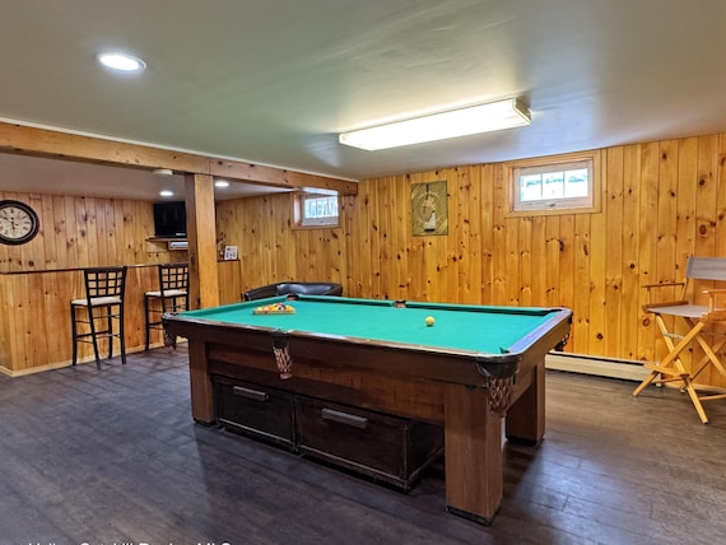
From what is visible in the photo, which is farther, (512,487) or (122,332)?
(122,332)

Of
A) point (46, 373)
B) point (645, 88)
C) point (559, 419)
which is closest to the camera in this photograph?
point (645, 88)

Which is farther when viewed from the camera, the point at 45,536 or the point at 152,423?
the point at 152,423

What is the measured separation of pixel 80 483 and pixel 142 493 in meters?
0.43

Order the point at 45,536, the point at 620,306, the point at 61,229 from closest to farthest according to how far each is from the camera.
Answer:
the point at 45,536 → the point at 620,306 → the point at 61,229

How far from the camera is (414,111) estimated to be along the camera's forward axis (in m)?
2.80

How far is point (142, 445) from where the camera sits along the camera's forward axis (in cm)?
291

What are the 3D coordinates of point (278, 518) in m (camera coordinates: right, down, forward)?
(-0.40, 1.18, 2.07)

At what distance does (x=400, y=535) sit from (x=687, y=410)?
259 cm

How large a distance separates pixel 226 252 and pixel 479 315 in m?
5.40

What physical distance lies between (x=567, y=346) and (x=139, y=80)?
13.8 feet

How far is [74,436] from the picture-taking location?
3092 mm

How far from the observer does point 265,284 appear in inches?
272

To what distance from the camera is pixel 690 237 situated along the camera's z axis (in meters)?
3.67

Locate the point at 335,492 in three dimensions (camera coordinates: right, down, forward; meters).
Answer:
(-0.14, 1.16, 2.29)

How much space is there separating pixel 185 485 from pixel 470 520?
1.52 meters

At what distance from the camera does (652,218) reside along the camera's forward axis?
3.82 metres

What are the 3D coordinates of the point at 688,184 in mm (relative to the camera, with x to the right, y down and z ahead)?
(2776, -754, 3642)

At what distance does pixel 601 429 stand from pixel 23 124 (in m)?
4.33

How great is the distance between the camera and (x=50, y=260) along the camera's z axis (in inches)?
250

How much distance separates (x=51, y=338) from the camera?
16.4ft

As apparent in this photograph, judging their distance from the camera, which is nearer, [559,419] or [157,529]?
[157,529]

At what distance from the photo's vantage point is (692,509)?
2032 mm
